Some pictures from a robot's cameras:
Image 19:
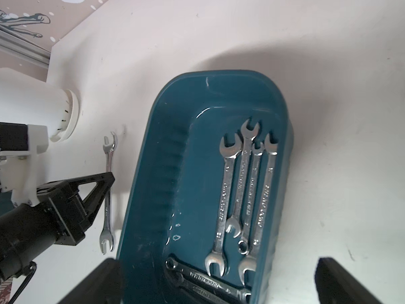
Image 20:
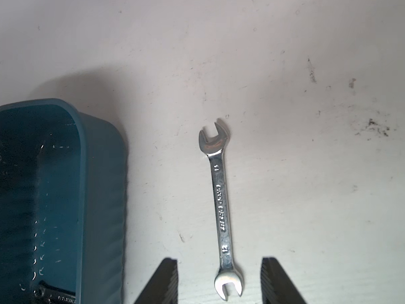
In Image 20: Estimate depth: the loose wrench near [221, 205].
Approximately 0.213 metres.
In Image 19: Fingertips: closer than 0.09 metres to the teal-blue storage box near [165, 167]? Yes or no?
No.
